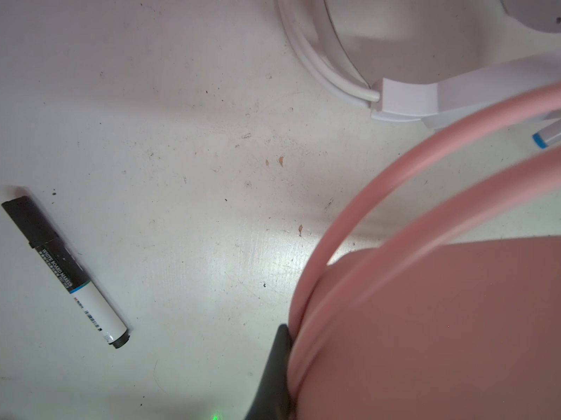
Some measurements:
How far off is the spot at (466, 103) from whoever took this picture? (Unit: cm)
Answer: Around 13.1 cm.
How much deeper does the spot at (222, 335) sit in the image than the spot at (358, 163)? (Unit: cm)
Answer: Around 4.2 cm.
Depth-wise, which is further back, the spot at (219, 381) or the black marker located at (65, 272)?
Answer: The spot at (219, 381).
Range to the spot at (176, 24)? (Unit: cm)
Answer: Around 17.8 cm.
